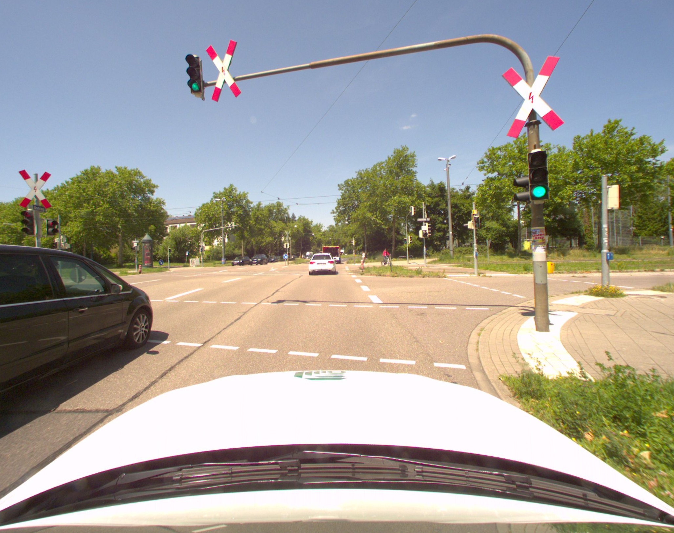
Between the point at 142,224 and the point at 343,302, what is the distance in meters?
49.6

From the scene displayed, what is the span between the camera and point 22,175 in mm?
9703

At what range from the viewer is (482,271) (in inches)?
792

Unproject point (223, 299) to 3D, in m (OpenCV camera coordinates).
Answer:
(-3.75, 1.07, 10.34)

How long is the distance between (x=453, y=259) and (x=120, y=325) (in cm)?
3584

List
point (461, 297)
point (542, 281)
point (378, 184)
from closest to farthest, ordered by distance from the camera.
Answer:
1. point (461, 297)
2. point (542, 281)
3. point (378, 184)

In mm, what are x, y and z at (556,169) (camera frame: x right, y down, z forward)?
(22247, -9778, 33650)

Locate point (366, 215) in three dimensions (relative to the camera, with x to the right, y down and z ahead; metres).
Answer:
(3.88, -6.77, 43.02)

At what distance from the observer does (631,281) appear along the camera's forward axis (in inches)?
477

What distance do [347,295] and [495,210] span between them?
35677mm

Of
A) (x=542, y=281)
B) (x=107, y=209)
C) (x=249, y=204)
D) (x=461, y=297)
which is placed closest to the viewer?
(x=461, y=297)

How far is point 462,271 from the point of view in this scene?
2070 cm

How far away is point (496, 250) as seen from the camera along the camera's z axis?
147 ft

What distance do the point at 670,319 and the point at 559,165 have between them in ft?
108

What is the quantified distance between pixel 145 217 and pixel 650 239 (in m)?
70.9

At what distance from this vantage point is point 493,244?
44.8m

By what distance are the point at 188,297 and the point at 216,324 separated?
16.4ft

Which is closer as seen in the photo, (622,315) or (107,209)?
(622,315)

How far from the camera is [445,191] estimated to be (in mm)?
45475

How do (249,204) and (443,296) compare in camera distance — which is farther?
(249,204)

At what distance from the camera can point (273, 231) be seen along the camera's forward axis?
78196 mm

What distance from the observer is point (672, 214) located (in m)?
24.3

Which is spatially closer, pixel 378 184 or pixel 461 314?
pixel 461 314
